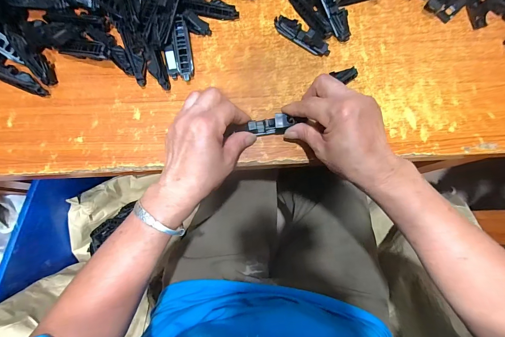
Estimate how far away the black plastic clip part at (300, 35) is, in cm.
33.9
